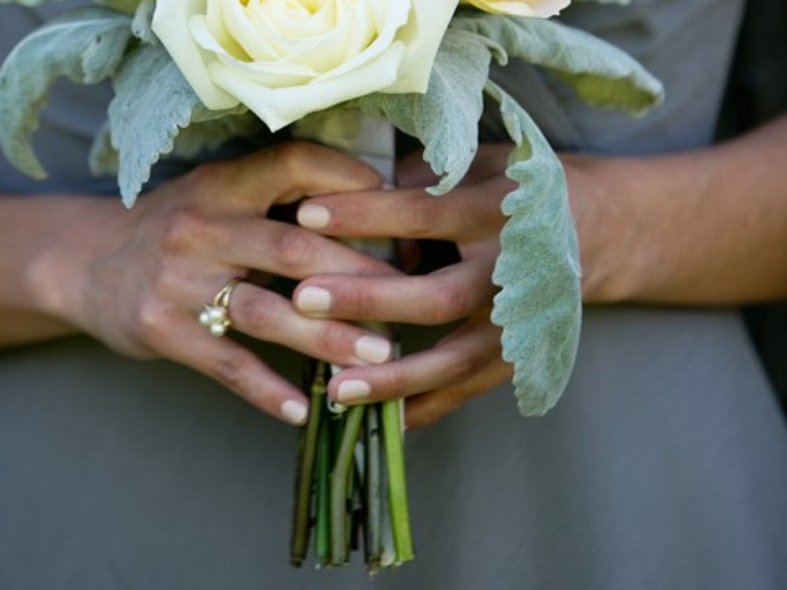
Query: Judging by the image, how wide do you think the bouquet stem bundle at x=351, y=482 is?
Result: The physical width of the bouquet stem bundle at x=351, y=482 comes out to 37 mm.
Query: The bouquet stem bundle at x=351, y=482 is how far from the camera?
Result: The bouquet stem bundle at x=351, y=482 is at a depth of 895 mm.
Query: What is the depth value of the bouquet at x=336, y=17?
Result: As far as I can tell, the bouquet at x=336, y=17 is 797 mm from the camera.
